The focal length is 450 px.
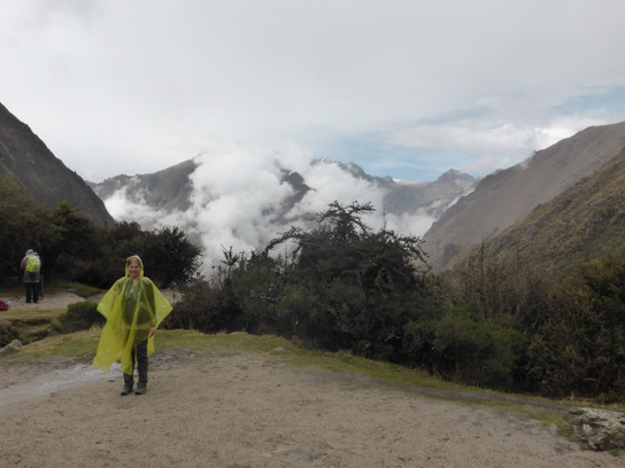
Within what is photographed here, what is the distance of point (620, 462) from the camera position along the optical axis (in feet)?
14.6

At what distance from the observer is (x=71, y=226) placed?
79.3 feet

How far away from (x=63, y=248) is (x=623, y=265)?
2397 cm

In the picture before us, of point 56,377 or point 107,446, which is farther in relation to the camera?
point 56,377

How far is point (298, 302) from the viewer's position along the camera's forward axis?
10.5 m

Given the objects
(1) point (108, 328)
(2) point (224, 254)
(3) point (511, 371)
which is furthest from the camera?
(2) point (224, 254)

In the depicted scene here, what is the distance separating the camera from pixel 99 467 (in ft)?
13.7

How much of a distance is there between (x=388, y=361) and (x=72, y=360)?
6480 millimetres

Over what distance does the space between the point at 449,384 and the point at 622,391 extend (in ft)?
9.75

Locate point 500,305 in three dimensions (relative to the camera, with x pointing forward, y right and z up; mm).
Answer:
(11891, 4954, -1896)

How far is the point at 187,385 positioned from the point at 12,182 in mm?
19452

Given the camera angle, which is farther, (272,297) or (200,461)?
(272,297)

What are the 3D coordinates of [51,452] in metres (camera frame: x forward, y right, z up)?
(4.46, -2.62, -2.20)

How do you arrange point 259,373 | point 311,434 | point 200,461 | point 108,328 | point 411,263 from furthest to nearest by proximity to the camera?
point 411,263 > point 259,373 > point 108,328 > point 311,434 > point 200,461

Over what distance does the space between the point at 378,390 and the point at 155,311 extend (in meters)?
3.70

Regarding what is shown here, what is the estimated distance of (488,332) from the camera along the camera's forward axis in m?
9.20

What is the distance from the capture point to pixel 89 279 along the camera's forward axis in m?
23.6

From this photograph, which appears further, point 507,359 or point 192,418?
point 507,359

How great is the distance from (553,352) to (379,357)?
3467 millimetres

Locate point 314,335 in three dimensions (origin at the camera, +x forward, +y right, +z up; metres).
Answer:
(10.77, 0.04, -2.45)

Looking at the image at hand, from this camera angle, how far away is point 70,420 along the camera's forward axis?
5422 mm

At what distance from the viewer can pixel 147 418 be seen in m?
5.53

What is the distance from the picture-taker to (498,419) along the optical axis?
573cm
